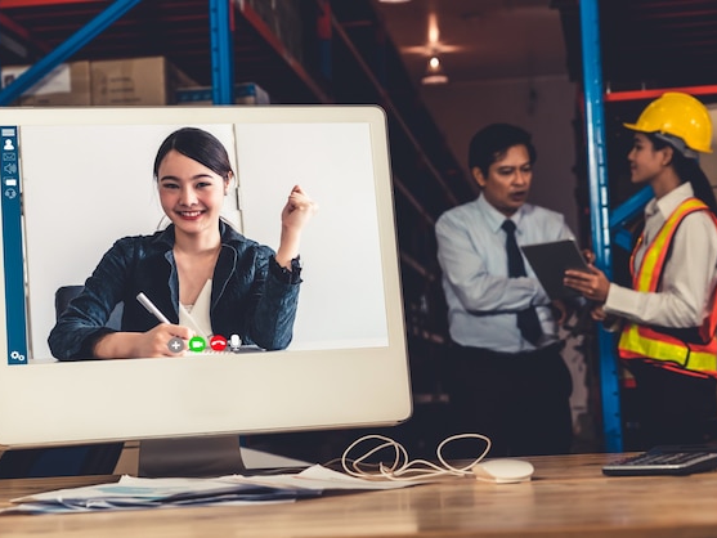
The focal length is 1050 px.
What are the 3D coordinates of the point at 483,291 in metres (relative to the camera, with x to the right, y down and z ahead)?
(0.46, 0.08, 3.84)

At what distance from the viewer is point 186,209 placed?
63.2 inches

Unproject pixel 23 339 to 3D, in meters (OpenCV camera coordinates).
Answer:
(-0.49, 0.10, 1.54)

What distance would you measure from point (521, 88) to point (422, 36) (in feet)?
5.56

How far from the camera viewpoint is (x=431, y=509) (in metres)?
1.22

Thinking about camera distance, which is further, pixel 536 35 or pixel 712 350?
pixel 536 35

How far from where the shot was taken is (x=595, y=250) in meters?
3.55

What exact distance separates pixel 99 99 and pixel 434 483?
246 cm

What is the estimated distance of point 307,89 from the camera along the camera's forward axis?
4822mm

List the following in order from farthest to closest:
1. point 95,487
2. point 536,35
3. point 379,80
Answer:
point 536,35 > point 379,80 > point 95,487

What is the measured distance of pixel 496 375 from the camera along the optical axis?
12.7 feet

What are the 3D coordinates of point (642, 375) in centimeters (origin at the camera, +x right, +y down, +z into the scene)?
(94, 35, 347)

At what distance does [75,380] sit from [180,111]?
0.44 meters

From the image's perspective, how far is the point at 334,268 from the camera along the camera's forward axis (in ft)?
5.31

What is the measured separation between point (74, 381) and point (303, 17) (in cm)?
387

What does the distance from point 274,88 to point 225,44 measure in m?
1.43

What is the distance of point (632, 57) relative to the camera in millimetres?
4591

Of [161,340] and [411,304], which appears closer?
[161,340]

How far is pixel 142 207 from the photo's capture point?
5.21 ft

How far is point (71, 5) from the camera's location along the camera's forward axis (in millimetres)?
3695

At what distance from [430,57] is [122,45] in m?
6.50

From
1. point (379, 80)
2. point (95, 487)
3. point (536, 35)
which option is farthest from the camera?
point (536, 35)

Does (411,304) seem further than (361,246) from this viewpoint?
Yes
